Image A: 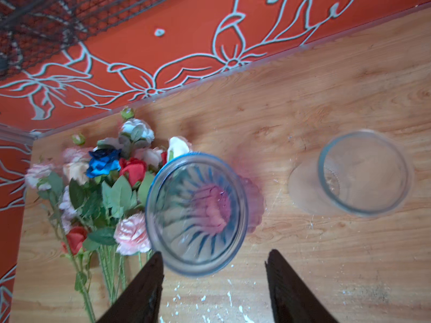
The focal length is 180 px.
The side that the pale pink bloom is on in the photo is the left.
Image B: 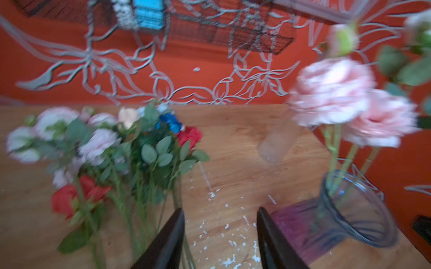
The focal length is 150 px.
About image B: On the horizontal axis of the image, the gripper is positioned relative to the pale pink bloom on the left.
